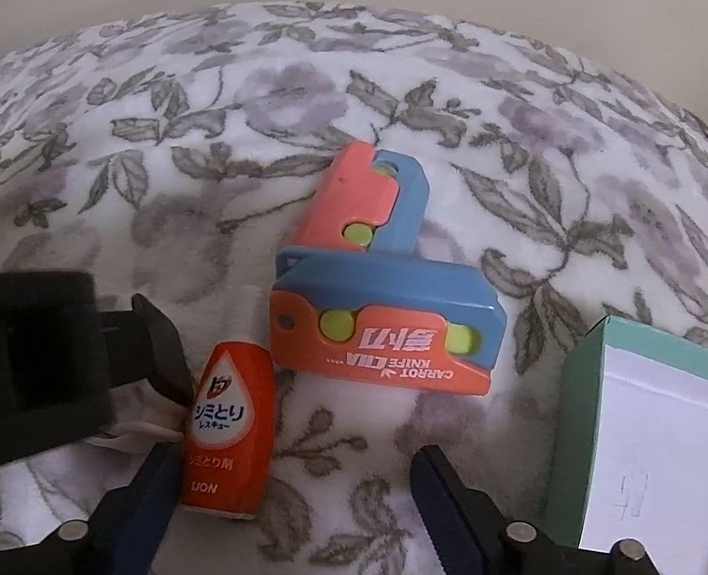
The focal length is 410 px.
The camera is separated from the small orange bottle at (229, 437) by 10.6 cm.
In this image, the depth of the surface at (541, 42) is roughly 29.5 cm.
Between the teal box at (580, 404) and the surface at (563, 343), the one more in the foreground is the teal box at (580, 404).
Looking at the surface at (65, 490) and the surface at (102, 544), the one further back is the surface at (65, 490).
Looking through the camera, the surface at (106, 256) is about 16.3 cm away.
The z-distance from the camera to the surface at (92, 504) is 10.6 cm.
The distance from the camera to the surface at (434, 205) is 17.8 cm.
